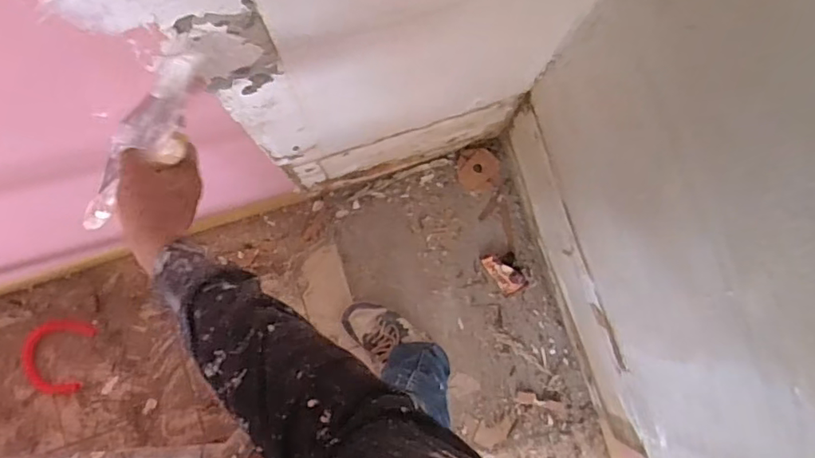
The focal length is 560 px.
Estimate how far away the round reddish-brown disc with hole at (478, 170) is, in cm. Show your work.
Endpoints: (478, 147), (478, 192)
Physical span ≈ 11.0 cm
Span in pixels = 192 - 147 = 45 px
Distance from the camera = focal length * physical span / span in pixels = 560 * 11.0 / 45 = 136.9 cm
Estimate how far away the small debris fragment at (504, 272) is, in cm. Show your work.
Endpoints: (488, 254), (518, 292)
Physical span ≈ 11.4 cm
Span in pixels = sqrt((518 - 488)^2 + (292 - 254)^2) = 48 px
Distance from the camera = focal length * physical span / span in pixels = 560 * 11.4 / 48 = 133.0 cm
